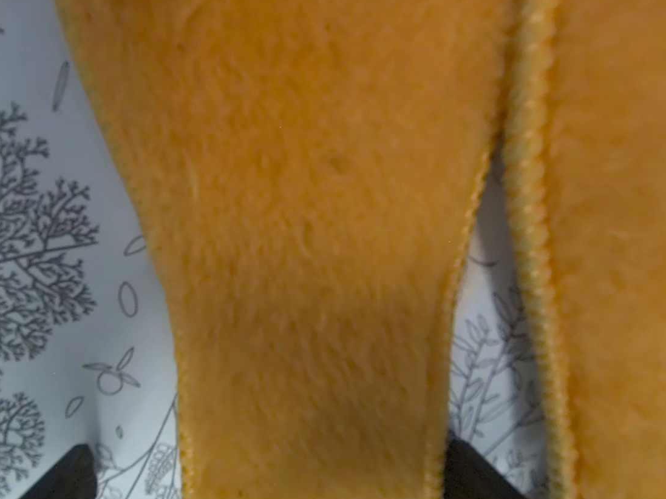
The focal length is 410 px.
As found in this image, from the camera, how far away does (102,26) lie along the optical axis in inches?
2.44

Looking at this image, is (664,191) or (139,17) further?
(664,191)

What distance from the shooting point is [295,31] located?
0.066m

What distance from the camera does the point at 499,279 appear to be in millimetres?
92

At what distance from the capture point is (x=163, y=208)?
0.236 feet

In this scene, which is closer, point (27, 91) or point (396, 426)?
point (27, 91)

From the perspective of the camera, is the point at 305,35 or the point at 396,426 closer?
the point at 305,35

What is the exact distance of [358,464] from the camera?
92 mm

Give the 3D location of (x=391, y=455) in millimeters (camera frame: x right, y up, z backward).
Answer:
(12, -41, -92)

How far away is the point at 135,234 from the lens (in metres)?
0.079

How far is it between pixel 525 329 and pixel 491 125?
0.043 m

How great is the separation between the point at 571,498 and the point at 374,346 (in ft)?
0.181

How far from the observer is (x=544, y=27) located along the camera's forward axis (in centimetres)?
7.1

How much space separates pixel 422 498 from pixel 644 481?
0.146 ft

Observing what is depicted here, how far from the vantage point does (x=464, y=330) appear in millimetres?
94

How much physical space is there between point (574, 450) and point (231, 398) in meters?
0.072

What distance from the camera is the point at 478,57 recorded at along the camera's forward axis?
72mm

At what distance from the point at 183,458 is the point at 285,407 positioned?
2.7 centimetres

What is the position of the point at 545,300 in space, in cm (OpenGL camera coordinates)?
(3.9, -0.9, -8.5)

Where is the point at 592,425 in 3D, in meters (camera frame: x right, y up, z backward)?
(0.051, -0.033, -0.094)

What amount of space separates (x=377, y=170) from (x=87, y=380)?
0.076m
